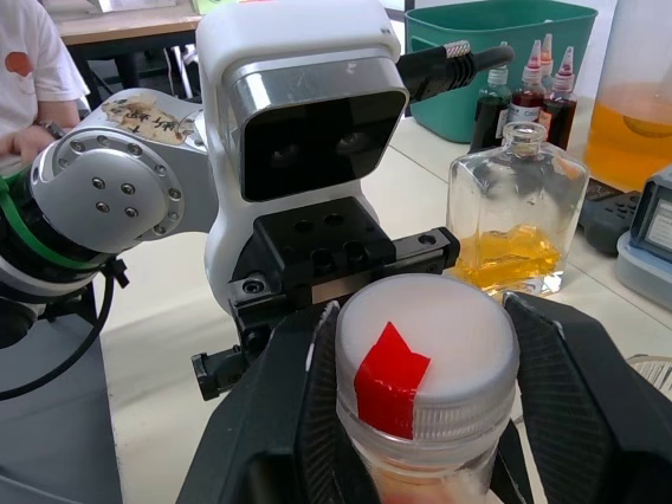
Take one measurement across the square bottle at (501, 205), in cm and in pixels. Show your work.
True size: about 10.0 cm
Edges: (448, 191), (575, 225)
Size in the image = sqrt((575 - 448)^2 + (225 - 191)^2) = 131 px
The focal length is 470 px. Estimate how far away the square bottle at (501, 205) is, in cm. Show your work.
Depth = focal length * true size / size in the image = 470 * 10.0 / 131 = 35.9 cm
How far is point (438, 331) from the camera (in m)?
0.09
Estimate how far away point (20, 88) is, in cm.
91.9
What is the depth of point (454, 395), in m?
0.08
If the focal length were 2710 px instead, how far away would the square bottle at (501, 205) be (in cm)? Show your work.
Depth = focal length * true size / size in the image = 2710 * 10.0 / 131 = 206.9 cm
